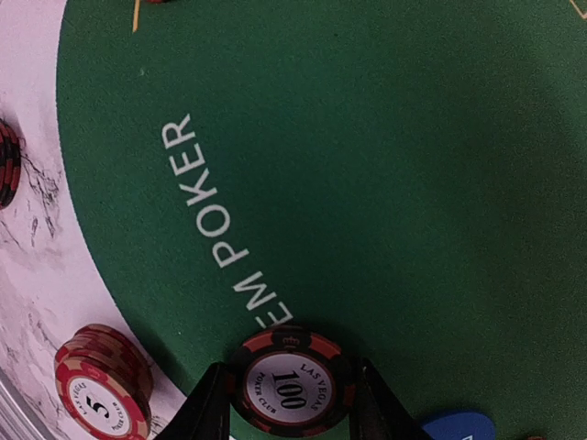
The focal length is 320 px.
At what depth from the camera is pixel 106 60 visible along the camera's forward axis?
3.47 inches

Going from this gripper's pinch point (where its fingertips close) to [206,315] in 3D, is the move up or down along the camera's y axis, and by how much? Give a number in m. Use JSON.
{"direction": "up", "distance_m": 0.021}

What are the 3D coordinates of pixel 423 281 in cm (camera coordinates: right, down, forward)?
(4.1, 1.9, 8.8)

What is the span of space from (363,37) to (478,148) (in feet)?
0.157

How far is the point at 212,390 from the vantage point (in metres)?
0.074

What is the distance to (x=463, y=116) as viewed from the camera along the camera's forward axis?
0.081 metres

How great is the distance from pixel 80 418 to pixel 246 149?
0.114 metres

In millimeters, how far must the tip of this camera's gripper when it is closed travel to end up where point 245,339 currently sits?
19

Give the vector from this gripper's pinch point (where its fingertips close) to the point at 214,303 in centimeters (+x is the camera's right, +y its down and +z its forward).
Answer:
(-2.4, -2.5, 0.1)

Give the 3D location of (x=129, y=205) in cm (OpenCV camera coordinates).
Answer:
(-5.0, -0.4, 9.3)

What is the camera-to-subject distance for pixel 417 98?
82mm

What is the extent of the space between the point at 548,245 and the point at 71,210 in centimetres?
17.0

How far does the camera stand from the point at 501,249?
0.085 meters

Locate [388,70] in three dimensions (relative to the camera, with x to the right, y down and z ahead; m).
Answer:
(0.030, -0.043, 0.082)

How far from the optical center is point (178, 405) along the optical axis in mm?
103

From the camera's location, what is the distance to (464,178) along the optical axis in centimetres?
8.4

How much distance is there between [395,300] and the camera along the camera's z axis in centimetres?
9.0

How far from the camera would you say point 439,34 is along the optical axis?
0.258 feet

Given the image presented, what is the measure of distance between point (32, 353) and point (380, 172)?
0.172 metres

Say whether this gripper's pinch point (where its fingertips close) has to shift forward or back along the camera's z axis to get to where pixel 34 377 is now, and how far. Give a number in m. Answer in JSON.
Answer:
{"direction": "forward", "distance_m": 0.019}

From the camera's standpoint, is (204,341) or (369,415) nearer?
(369,415)

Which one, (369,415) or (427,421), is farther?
(427,421)

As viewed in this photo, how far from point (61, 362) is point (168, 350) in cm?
4.0

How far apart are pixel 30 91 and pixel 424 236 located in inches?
6.22
